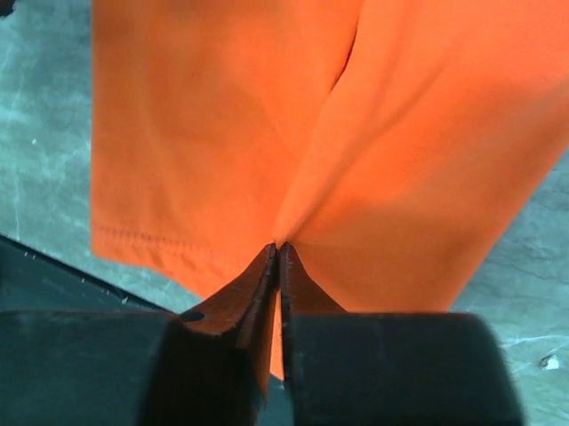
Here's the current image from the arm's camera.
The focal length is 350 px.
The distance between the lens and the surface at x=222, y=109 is 15.6 cm.
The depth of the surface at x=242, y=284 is 9.8 cm.
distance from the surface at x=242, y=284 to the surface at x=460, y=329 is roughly 7.2 cm
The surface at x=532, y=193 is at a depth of 13.4 cm.
